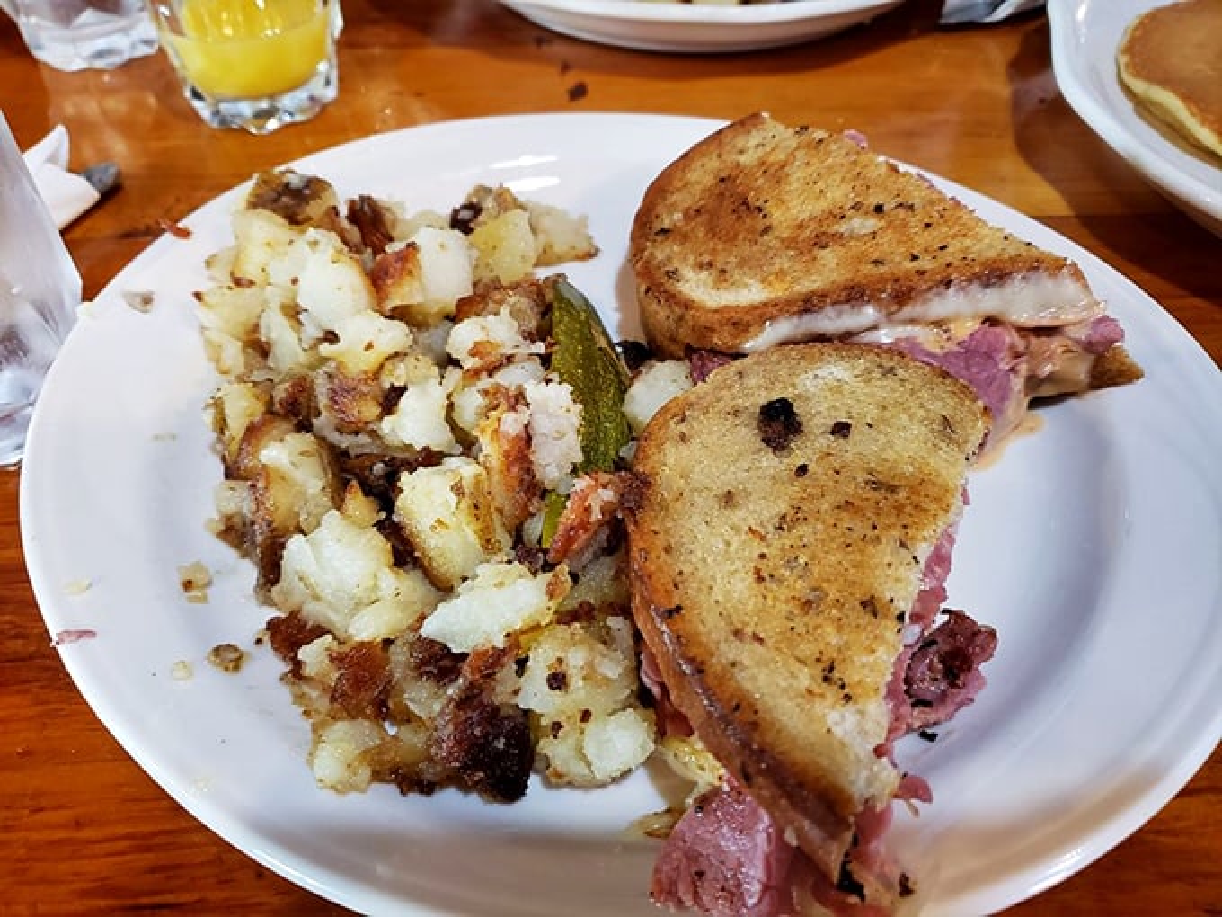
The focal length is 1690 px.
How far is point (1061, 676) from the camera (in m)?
0.381
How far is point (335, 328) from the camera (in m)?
0.431
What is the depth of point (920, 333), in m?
0.442
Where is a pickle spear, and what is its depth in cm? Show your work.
Location: (588, 387)
Edges: (550, 542), (579, 290)
Size in the image = √((579 - 550)² + (542 - 290)²) = 254 px
Physical size ≈ 6.5 cm
Depth = focal length · physical size / size in the image = 1690 · 6.5 / 254 = 43.2 cm
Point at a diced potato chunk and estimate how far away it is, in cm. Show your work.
Location: (450, 520)
Edges: (435, 466), (468, 576)
Size in the image = √((468 - 435)² + (576 - 466)²) = 115 px
Physical size ≈ 2.7 cm
Depth = focal length · physical size / size in the image = 1690 · 2.7 / 115 = 39.7 cm
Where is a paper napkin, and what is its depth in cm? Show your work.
Location: (58, 178)
Edges: (44, 137), (74, 218)
Size in the image = √((74 - 44)² + (218 - 137)²) = 86 px
Physical size ≈ 2.7 cm
Depth = focal length · physical size / size in the image = 1690 · 2.7 / 86 = 53.1 cm
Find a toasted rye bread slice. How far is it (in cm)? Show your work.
Location: (796, 563)
Edges: (771, 811), (818, 344)
Size in the image = √((818 - 771)² + (811 - 344)²) = 469 px
Physical size ≈ 10.7 cm
Depth = focal length · physical size / size in the image = 1690 · 10.7 / 469 = 38.6 cm
